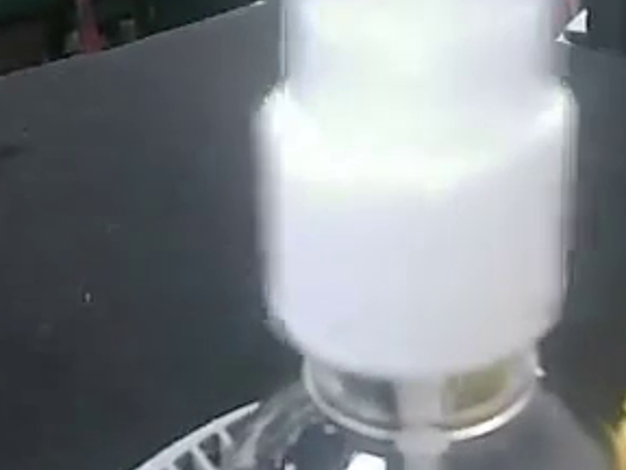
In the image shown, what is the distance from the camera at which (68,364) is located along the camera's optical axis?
0.888 feet

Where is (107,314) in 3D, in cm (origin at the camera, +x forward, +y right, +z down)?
(29.1, -5.9, 2.3)

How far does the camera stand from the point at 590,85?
1.422 ft

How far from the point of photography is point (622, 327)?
275mm

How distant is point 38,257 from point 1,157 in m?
0.08

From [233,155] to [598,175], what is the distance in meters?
0.14

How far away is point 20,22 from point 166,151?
1933 millimetres

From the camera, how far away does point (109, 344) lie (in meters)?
0.28

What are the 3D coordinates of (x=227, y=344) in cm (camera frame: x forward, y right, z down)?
(27.6, -2.4, 3.0)

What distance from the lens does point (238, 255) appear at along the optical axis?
318 millimetres

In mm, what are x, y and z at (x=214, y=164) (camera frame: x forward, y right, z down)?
(374, -37, -26)

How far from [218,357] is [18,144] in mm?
165

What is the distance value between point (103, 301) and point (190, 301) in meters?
0.03

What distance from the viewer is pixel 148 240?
326mm

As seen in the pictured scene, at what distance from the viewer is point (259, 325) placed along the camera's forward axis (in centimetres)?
28.3

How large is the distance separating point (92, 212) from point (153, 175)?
0.107ft

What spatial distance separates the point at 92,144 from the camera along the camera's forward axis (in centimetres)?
39.2

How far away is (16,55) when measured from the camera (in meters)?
2.20
